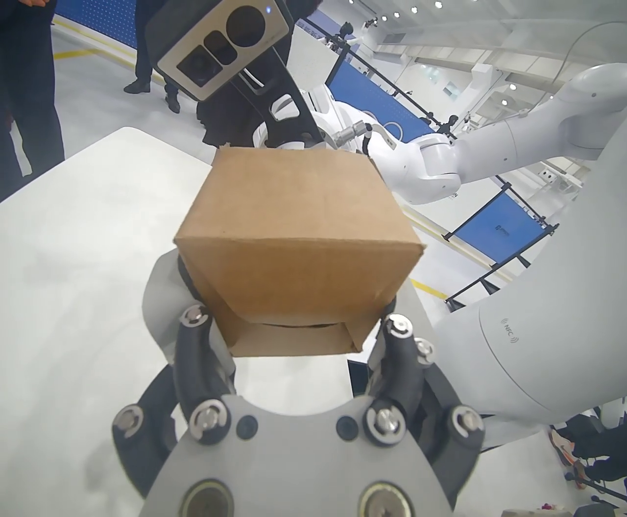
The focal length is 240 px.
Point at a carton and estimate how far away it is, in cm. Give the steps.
Location: (294, 210)
Edges: (179, 252), (423, 252)
Size in the image = 423 - 179 = 244 px
Actual size ≈ 7.7 cm
Depth = focal length * actual size / size in the image = 240 * 7.7 / 244 = 7.6 cm
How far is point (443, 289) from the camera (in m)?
2.448
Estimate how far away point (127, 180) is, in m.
0.441
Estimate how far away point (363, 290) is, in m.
0.086
